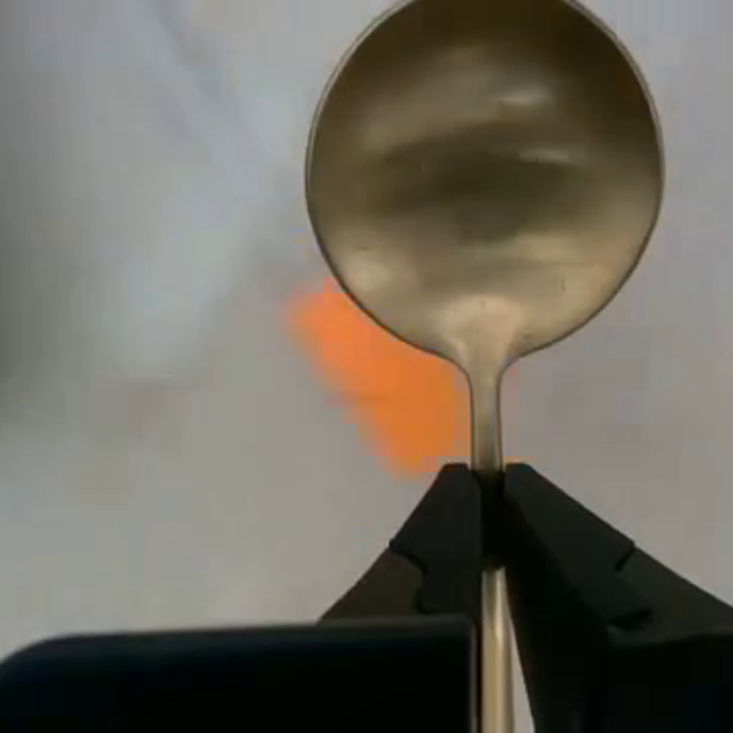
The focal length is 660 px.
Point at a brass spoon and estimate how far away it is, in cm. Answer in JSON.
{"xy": [487, 141], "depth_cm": 10.2}
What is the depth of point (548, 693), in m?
0.077
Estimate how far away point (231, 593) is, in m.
0.202
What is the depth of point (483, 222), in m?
0.103
